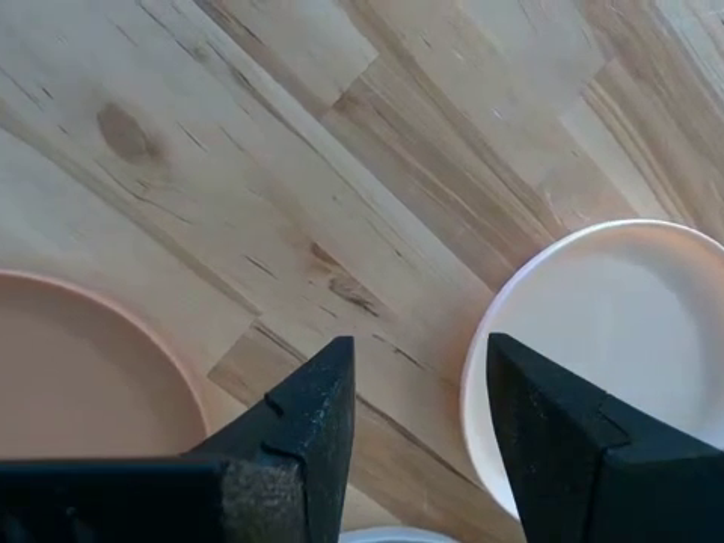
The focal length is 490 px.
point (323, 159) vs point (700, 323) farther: Point (700, 323)
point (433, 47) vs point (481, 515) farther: Point (481, 515)
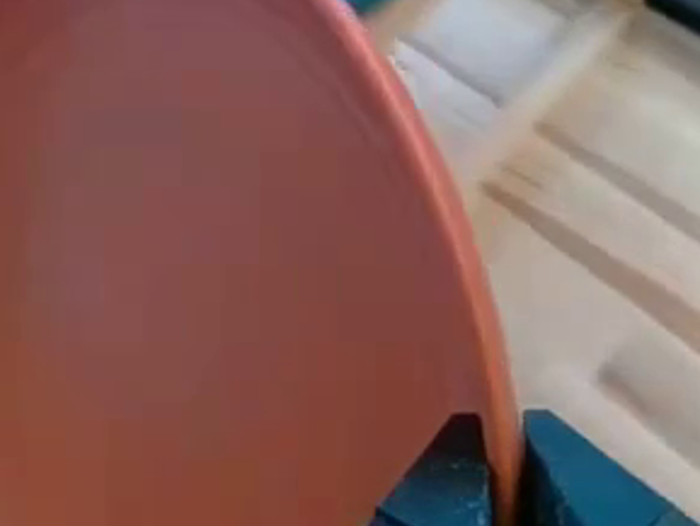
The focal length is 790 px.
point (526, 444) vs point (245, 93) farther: Point (245, 93)
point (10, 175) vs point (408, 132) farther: Point (10, 175)
